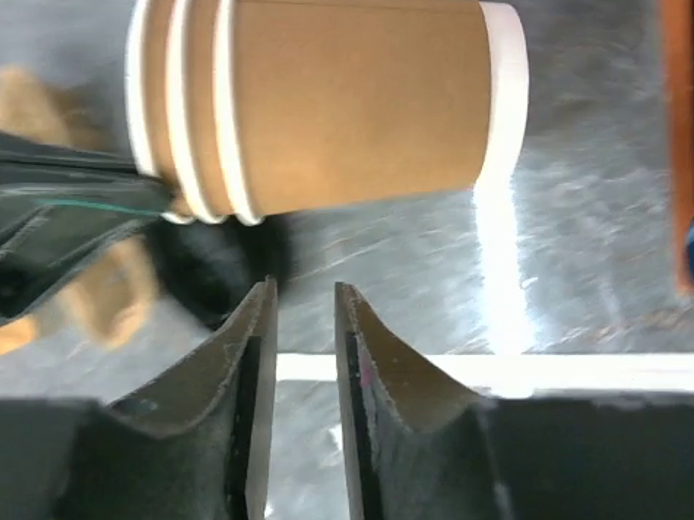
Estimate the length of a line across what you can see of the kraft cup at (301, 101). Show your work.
Actual size: about 12.6 cm
Edge pixels: (127, 95), (526, 110)
Size in the image = sqrt((526 - 127)^2 + (110 - 95)^2) = 399 px
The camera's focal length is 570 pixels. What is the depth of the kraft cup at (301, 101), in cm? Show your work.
Depth = focal length * actual size / size in the image = 570 * 12.6 / 399 = 18.0 cm
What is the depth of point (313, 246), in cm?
31.8
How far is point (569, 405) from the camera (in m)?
0.034
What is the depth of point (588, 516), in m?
0.030
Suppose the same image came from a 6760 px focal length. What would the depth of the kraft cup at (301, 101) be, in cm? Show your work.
Depth = focal length * actual size / size in the image = 6760 * 12.6 / 399 = 213.5 cm
